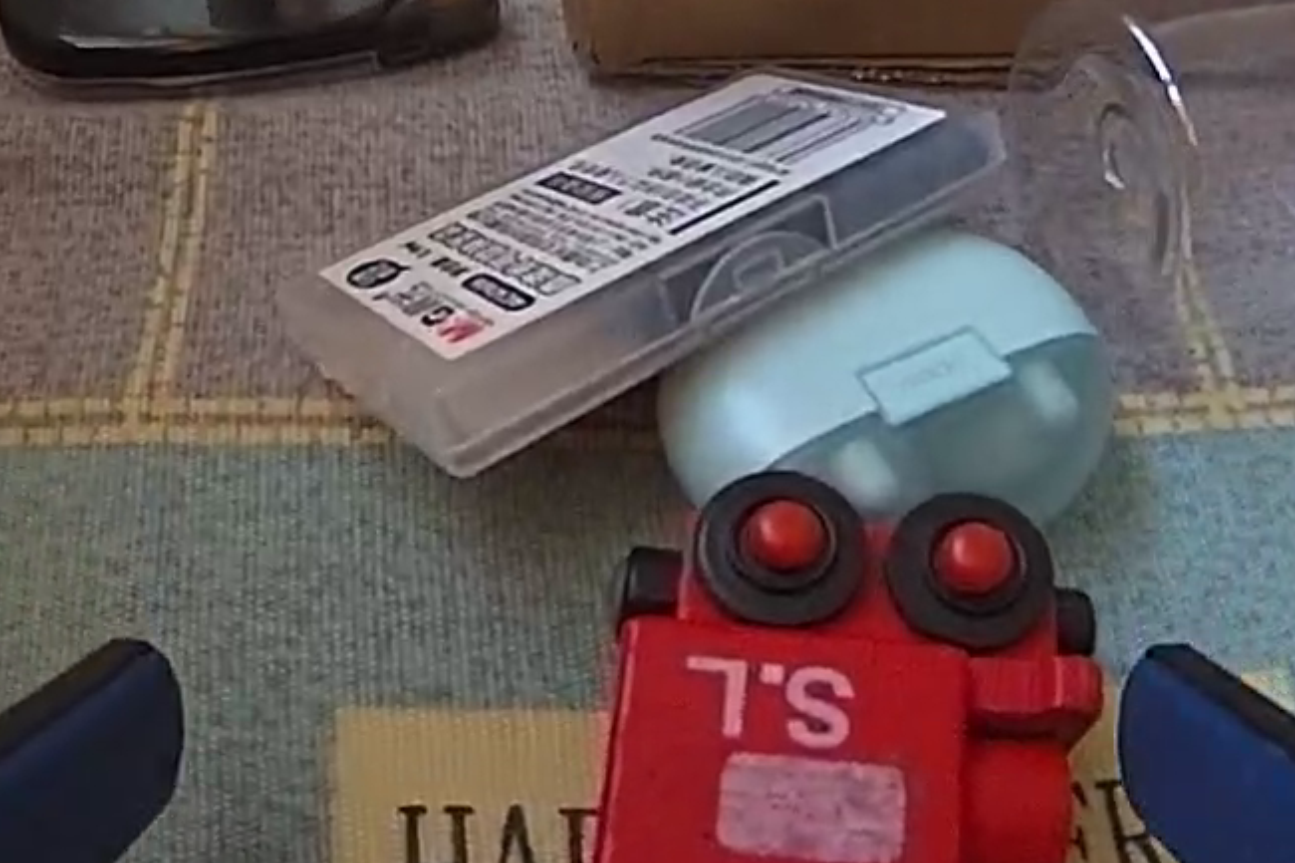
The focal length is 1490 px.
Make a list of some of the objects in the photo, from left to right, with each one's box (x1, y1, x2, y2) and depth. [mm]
1. clear rectangular plastic box: [279, 74, 1002, 476], 173 mm
2. light blue plastic case: [657, 227, 1116, 522], 183 mm

